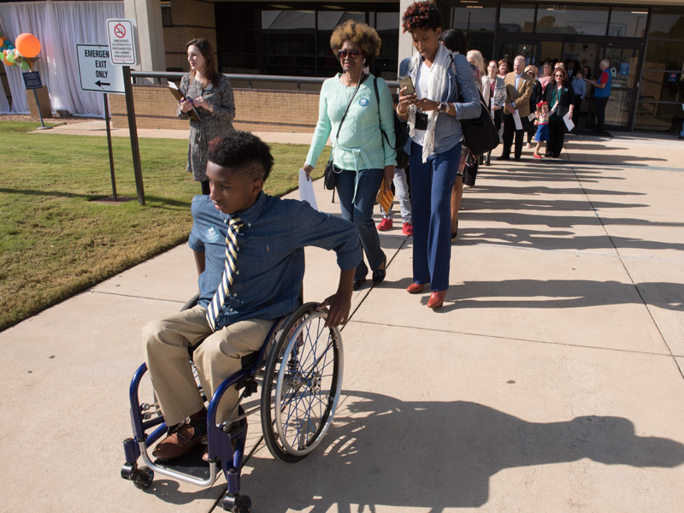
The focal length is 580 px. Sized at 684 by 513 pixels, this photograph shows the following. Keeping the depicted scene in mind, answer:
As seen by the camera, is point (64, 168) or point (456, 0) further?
point (456, 0)

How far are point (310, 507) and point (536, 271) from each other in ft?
11.1

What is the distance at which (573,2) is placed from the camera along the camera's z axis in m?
15.0

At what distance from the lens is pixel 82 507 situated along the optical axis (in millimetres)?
2318

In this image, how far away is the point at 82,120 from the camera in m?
17.4

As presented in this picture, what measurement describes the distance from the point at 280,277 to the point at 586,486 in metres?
1.59

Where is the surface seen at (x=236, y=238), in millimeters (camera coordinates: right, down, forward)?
(-436, -72, 2377)

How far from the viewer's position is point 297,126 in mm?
13578

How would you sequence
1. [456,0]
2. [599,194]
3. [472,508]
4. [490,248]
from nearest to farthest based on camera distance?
1. [472,508]
2. [490,248]
3. [599,194]
4. [456,0]

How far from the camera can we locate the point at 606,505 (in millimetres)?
2357

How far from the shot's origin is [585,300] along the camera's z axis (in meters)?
4.41

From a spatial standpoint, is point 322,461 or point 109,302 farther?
point 109,302

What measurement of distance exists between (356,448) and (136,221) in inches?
169

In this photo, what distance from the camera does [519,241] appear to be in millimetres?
5914

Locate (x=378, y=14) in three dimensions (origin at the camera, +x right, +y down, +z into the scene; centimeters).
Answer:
(110, -732, 1744)

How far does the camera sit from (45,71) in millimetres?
18562

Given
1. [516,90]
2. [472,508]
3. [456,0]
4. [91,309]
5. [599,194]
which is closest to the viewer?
[472,508]

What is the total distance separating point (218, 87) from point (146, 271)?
1.72 m

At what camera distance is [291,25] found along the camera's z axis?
18.1 meters

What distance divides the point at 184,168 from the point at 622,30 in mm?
12705

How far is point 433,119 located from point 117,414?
8.81 feet

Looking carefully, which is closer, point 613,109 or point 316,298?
point 316,298

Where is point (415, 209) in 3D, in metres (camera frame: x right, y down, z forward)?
(0.54, -0.35, 4.21)
